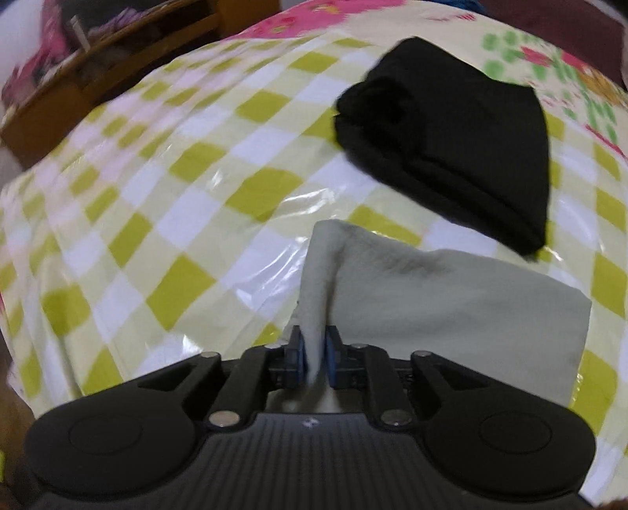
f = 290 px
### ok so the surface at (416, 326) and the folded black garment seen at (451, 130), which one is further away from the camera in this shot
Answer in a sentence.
Between the surface at (416, 326) and the folded black garment seen at (451, 130), the one lying at greater depth is the folded black garment seen at (451, 130).

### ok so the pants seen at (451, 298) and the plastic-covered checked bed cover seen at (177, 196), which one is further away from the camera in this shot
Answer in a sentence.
Between the pants seen at (451, 298) and the plastic-covered checked bed cover seen at (177, 196), the one lying at greater depth is the plastic-covered checked bed cover.

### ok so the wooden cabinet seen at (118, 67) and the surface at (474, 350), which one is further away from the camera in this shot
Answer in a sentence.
Between the wooden cabinet seen at (118, 67) and the surface at (474, 350), the one lying at greater depth is the wooden cabinet seen at (118, 67).

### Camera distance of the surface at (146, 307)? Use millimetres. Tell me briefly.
The surface at (146, 307) is at a depth of 216mm.

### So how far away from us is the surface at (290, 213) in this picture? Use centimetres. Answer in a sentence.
Relative to the camera, the surface at (290, 213) sits at a depth of 22.9cm.

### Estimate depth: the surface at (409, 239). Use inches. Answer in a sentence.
The distance from the camera to the surface at (409, 239) is 7.0in.

